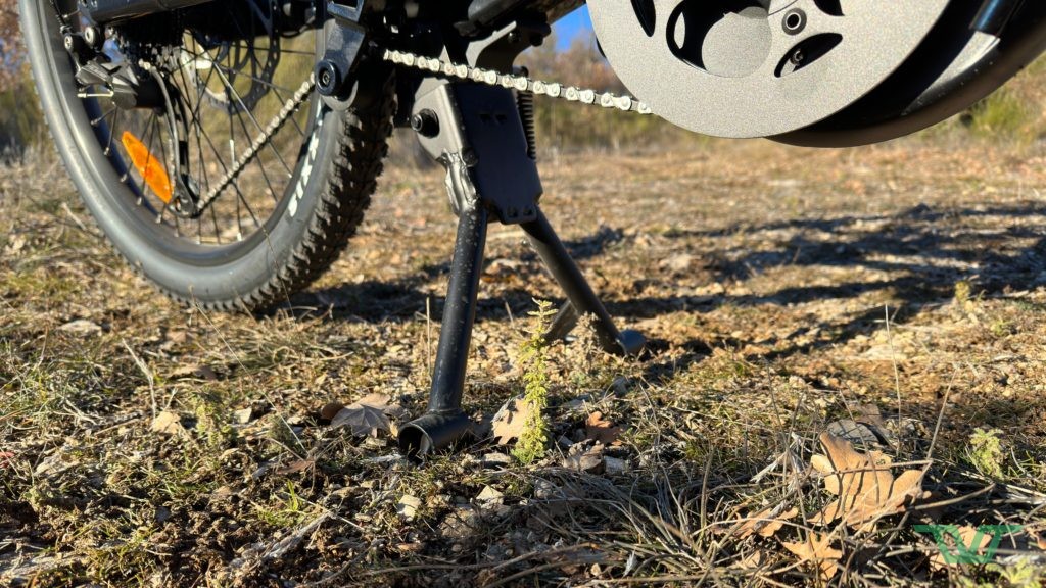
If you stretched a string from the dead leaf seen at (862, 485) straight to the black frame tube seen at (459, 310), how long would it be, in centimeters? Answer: The distance is about 32.1 centimeters.
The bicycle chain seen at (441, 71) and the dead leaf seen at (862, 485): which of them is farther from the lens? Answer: The bicycle chain is the farther one.
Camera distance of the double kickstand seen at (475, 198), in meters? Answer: Maybe 0.900 meters.
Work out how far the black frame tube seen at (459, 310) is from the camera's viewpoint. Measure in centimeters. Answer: Depth: 87.0 centimeters.
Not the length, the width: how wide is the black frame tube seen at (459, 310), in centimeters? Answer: 2.4 centimeters wide.
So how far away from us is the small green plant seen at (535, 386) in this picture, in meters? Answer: Depth: 0.806 meters.
